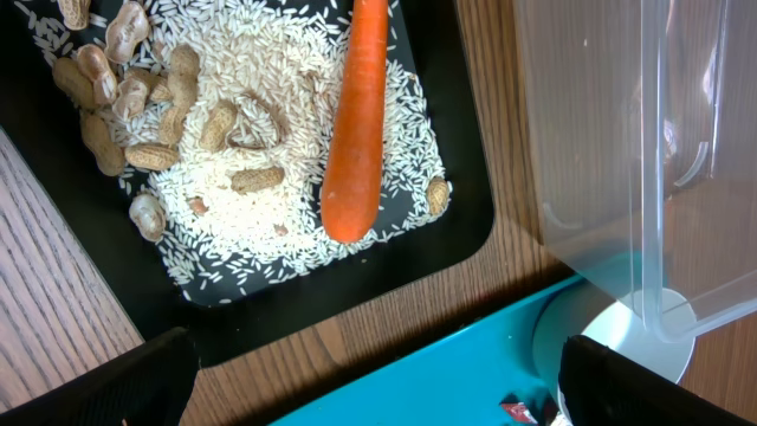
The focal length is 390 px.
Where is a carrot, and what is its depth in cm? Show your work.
Pixel: (354, 130)
Edges: (335, 119), (383, 123)
Apparent size = √((383 - 335)² + (123 - 119)²) = 48 px
Real size ≈ 2.4 cm
Distance from the camera = focal length × real size / apparent size = 390 × 2.4 / 48 = 19.5 cm
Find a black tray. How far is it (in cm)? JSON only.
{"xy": [460, 219], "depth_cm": 23.2}
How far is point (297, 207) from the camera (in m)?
0.21
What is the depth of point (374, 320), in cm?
25.8
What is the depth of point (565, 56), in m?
0.20
